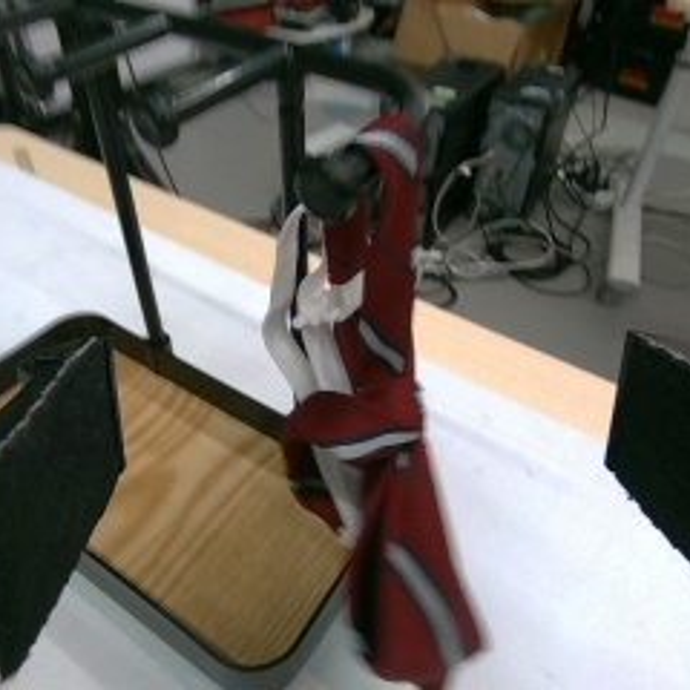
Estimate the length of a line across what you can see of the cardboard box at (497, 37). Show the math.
True span ≈ 61.5 cm
Edge pixels: (398, 37), (564, 37)
Span in the image = 564 - 398 = 166 px
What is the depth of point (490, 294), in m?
1.46
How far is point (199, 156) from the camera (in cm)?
202.1
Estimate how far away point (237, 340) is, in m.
0.36
